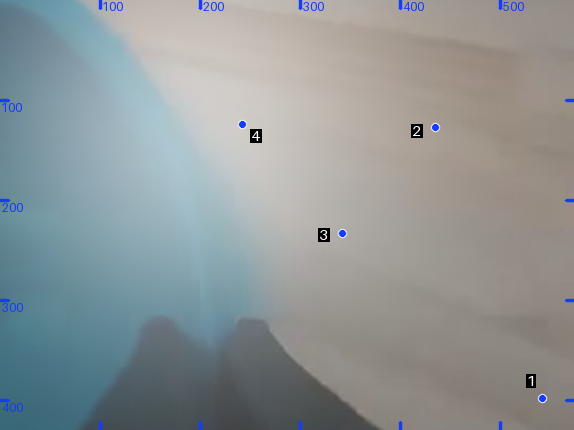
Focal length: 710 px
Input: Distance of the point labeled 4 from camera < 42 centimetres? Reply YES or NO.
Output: YES.
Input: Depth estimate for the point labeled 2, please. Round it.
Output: Depth: 21 centimetres.
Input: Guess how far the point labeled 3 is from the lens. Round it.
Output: Around 21 centimetres.
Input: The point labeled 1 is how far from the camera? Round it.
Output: The camera is 18 centimetres from the point labeled 1.
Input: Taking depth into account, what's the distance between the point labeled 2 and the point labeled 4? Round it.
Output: Straight line: 6 centimetres.
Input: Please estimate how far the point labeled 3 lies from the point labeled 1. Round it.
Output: approx 6 centimetres
